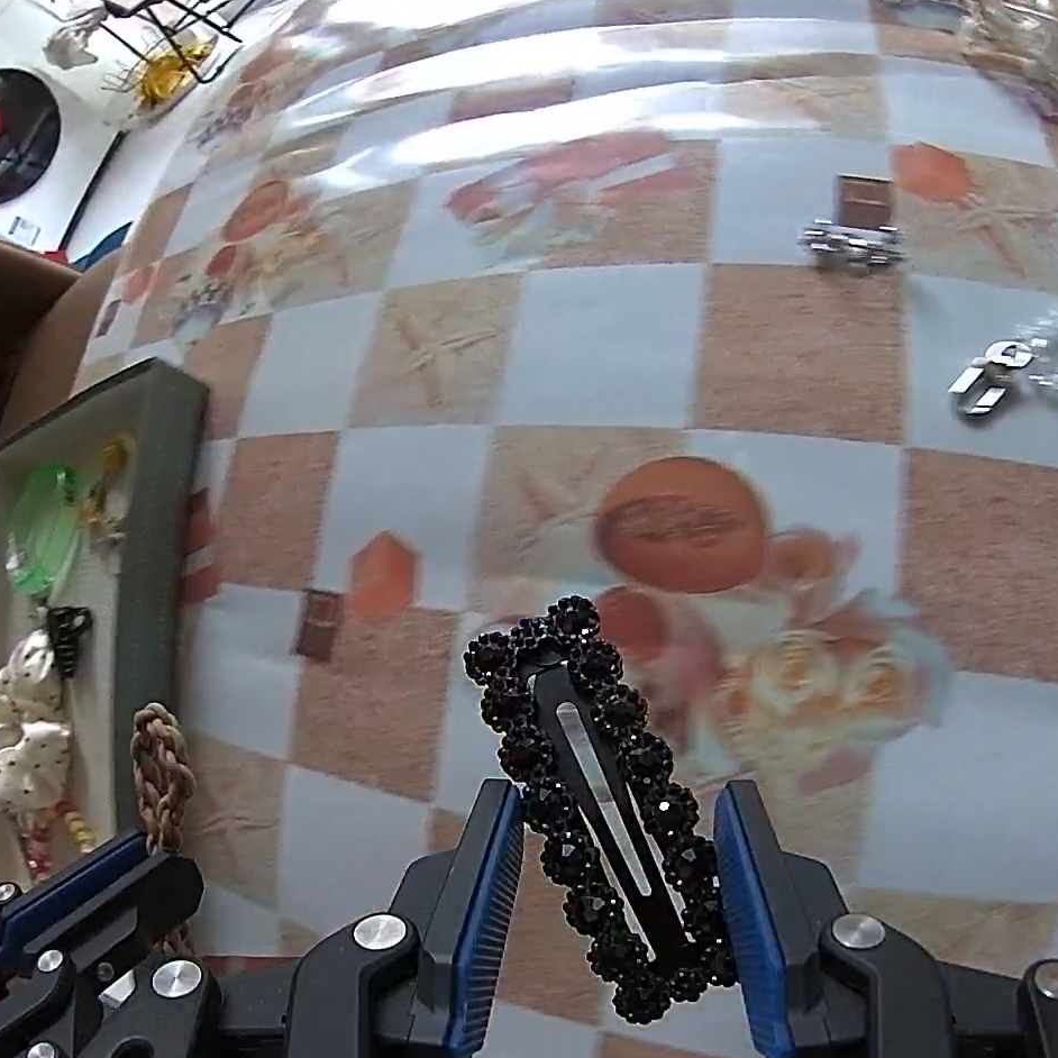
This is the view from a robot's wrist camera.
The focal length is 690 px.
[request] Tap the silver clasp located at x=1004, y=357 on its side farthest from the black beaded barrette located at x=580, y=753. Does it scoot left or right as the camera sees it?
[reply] Left.
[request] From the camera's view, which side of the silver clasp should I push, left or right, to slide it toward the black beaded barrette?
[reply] Right.
